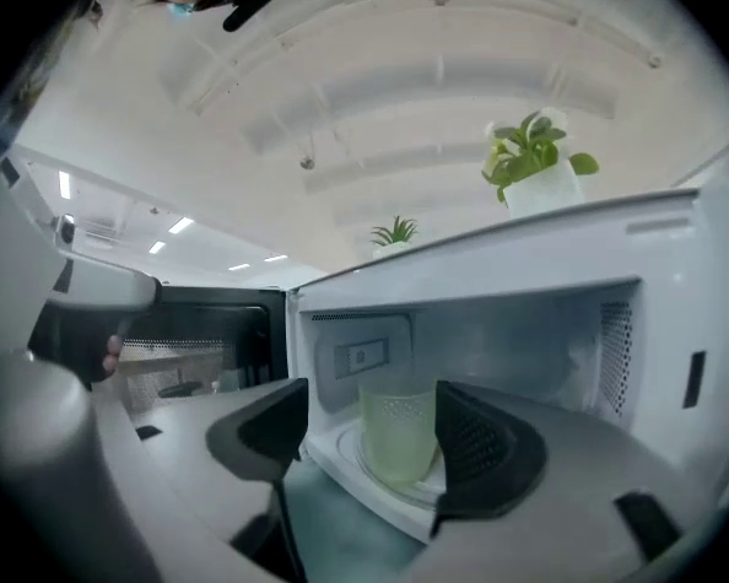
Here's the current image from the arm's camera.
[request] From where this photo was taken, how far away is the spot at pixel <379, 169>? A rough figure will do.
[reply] about 3.2 m
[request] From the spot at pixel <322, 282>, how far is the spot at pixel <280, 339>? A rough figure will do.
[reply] about 0.1 m
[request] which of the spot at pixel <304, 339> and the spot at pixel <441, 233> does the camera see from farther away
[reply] the spot at pixel <441, 233>
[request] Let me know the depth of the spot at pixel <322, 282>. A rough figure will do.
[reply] about 0.2 m
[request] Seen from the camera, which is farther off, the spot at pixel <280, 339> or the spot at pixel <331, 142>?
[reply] the spot at pixel <331, 142>
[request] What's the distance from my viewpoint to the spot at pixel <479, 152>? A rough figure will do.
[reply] about 2.5 m
